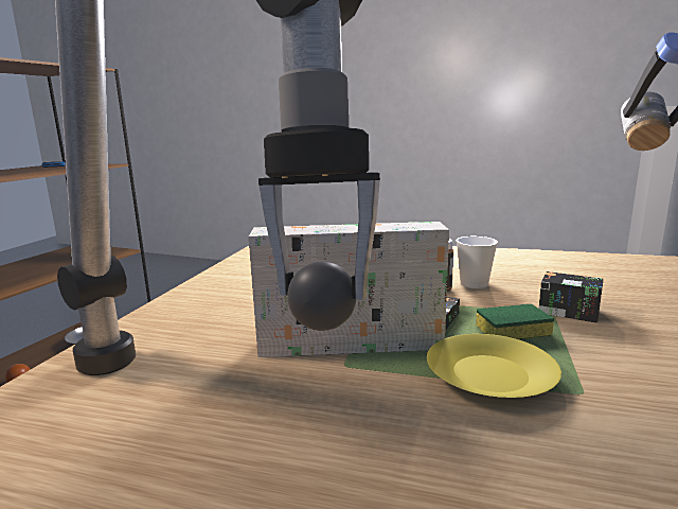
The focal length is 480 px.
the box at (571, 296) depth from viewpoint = 78.0 centimetres
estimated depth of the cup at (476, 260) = 91.6 centimetres
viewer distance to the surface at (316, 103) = 34.5 centimetres
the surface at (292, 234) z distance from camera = 64.0 centimetres
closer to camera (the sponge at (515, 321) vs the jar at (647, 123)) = the sponge
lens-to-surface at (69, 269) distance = 61.4 centimetres
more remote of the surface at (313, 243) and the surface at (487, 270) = the surface at (487, 270)
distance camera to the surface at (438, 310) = 67.8 centimetres
